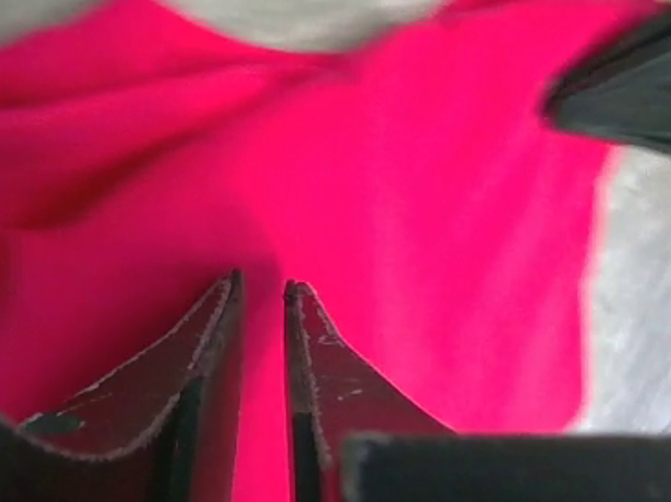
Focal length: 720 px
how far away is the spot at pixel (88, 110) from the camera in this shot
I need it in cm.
I'd say 13.6 centimeters.

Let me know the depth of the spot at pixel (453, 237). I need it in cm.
Close to 23.6 centimeters.

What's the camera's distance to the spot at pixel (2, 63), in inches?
The spot at pixel (2, 63) sits about 5.0 inches away.

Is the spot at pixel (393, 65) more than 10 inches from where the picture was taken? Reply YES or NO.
NO.

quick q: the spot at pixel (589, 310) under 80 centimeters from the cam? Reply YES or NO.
YES.

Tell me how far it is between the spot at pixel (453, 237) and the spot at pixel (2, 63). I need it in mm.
approx 151 millimeters

